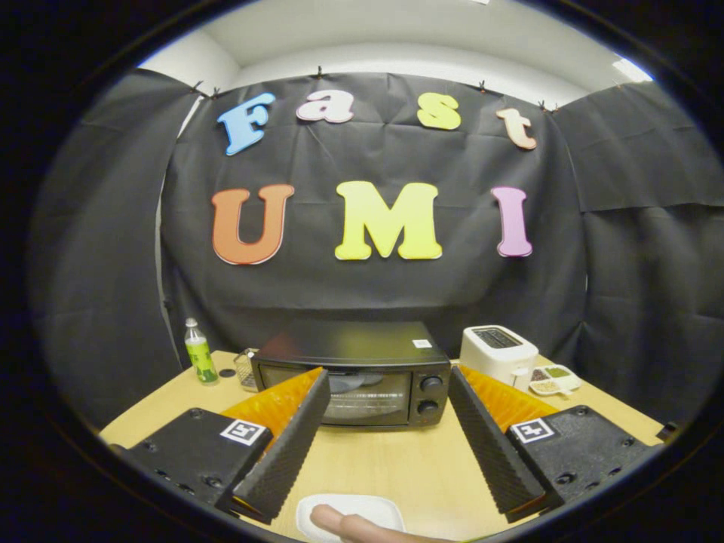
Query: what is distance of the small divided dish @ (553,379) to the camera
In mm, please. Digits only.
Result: 434
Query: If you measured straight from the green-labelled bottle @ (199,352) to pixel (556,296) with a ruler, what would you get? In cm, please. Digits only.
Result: 121.9
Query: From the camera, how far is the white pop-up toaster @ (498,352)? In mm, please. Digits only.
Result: 398
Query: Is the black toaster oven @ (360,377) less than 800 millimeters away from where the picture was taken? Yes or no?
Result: Yes
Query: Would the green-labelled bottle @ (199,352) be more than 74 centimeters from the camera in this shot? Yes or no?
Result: No
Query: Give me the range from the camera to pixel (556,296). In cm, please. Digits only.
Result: 76.5
